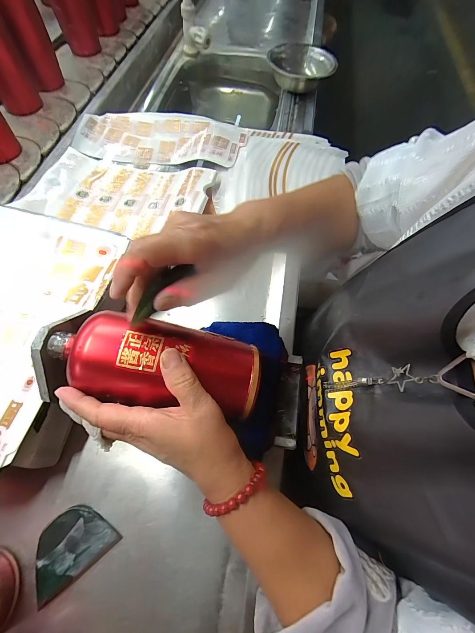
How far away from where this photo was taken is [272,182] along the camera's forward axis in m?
0.50

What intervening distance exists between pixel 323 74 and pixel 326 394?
767mm

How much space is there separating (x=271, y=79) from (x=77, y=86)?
1.800 feet

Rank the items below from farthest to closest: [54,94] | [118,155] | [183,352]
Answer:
[54,94]
[118,155]
[183,352]

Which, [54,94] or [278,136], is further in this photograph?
[54,94]

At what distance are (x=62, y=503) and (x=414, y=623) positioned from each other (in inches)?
13.29

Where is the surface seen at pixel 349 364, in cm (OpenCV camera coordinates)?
(10.2, 4.4, 24.0)

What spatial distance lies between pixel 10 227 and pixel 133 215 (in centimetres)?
17.6

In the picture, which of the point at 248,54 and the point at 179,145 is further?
the point at 248,54

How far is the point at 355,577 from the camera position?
19.0cm

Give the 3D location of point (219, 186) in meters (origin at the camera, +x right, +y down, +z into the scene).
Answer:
(-0.034, -0.242, 0.492)

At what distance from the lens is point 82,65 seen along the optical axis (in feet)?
2.29

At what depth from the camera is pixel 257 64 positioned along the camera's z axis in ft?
2.60

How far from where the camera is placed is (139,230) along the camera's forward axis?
46.3 cm

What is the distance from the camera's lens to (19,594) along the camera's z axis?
0.26 metres

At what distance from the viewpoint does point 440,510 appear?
161 mm

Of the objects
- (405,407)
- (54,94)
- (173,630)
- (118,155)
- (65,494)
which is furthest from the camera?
(54,94)

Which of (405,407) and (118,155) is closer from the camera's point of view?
(405,407)

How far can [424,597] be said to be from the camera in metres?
0.20

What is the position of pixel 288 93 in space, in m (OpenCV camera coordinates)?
(0.123, -0.536, 0.634)

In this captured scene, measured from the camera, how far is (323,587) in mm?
195

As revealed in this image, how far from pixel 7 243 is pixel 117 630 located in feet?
1.58

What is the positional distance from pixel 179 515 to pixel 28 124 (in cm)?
78.2
